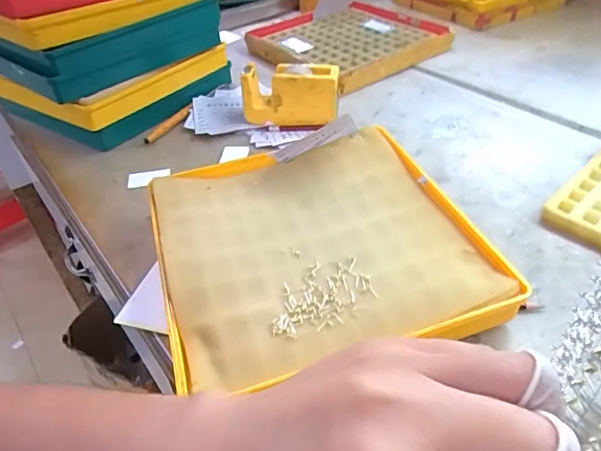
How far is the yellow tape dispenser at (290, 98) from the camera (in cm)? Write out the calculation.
Opposite edges: (242, 94), (338, 96)
Real size ≈ 13.4 cm
Apparent size = sqrt((338 - 242)^2 + (96 - 94)^2) = 96 px
Focal length ≈ 460 px
Distance from the camera = focal length * real size / apparent size = 460 * 13.4 / 96 = 64.2 cm
